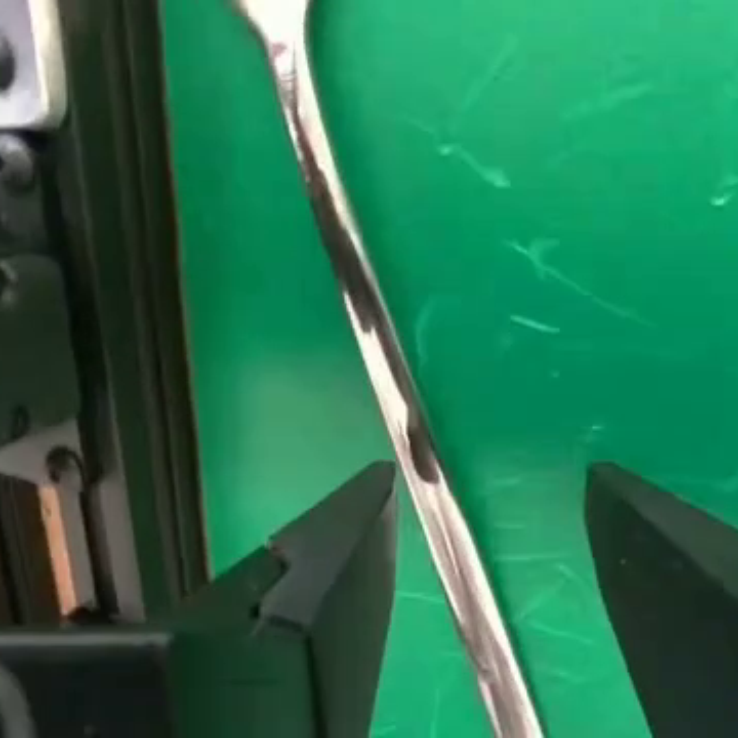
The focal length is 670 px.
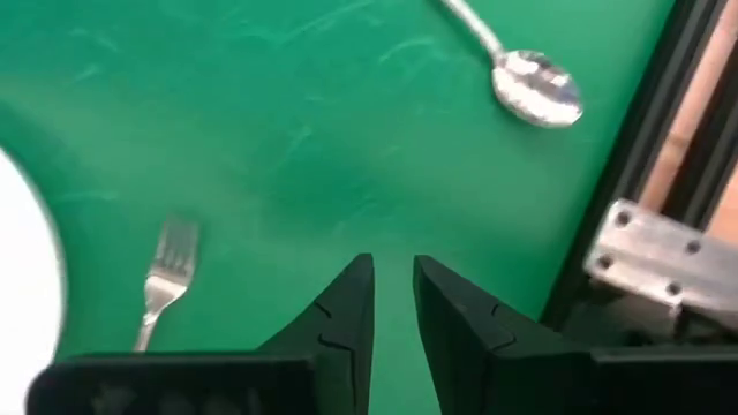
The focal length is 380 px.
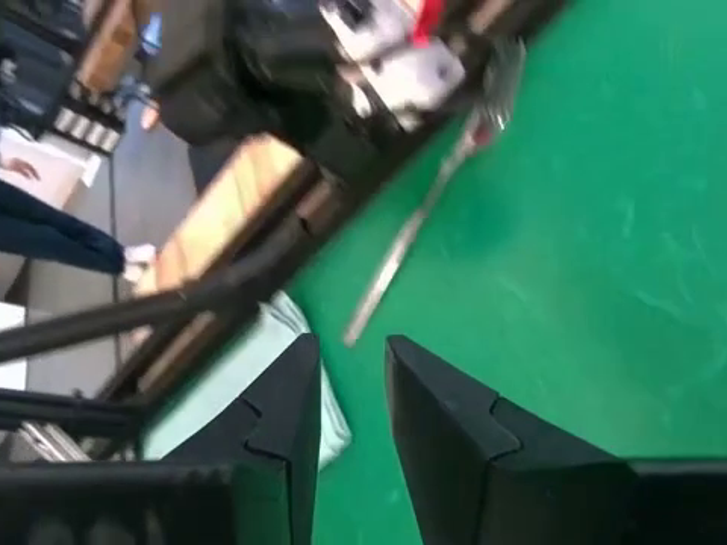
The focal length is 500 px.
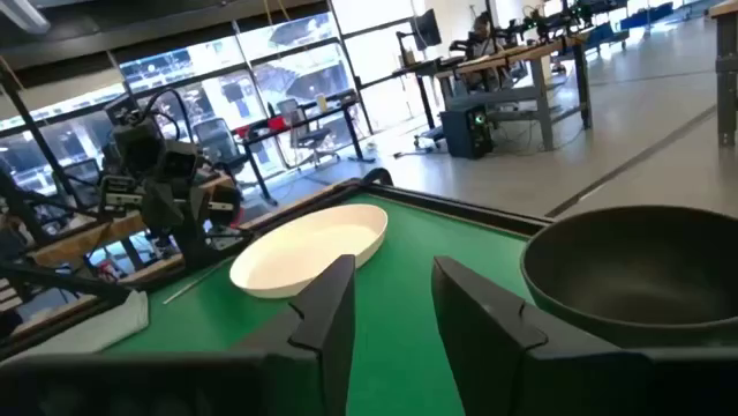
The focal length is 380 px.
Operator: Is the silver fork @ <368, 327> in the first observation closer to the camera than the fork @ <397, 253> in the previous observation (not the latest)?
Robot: Yes
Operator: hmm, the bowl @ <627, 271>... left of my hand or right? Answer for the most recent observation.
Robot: right
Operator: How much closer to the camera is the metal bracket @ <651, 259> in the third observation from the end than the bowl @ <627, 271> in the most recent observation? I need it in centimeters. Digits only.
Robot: 5.3
